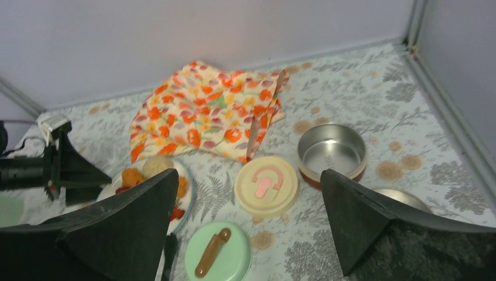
How much do the fingers need to go left or right to get in line with the green lid at 231,263? No need to be exact.
Left: 27 millimetres
Measured only along the gripper's pointing direction, how far away from the fingertips is the beige ball? No need to be exact.
218 millimetres
How far are the tips of the gripper jaws from the brown strap? No need to be exact.
270 millimetres
left or right of the gripper, the beige ball?
Left
Current distance from fingertips to the white plate at 185,203? No need to be exact.
359 millimetres
